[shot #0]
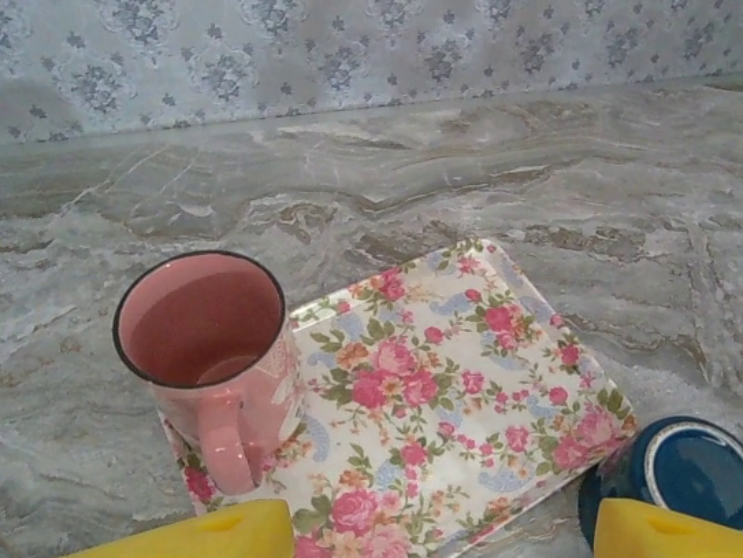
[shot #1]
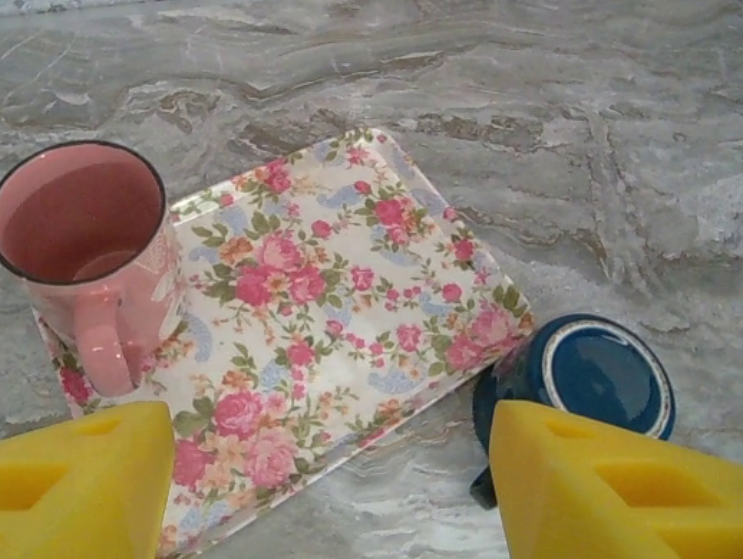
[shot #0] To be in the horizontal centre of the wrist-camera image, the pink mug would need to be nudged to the right.
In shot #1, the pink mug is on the left.
